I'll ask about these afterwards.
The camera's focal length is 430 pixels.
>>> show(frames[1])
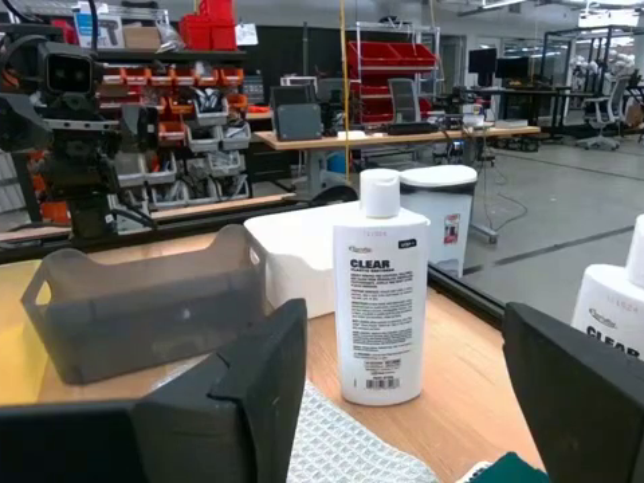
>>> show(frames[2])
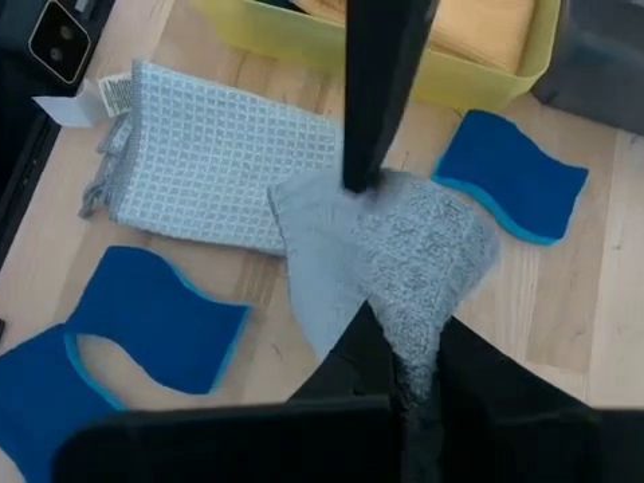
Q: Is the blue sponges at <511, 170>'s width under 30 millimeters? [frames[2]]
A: No
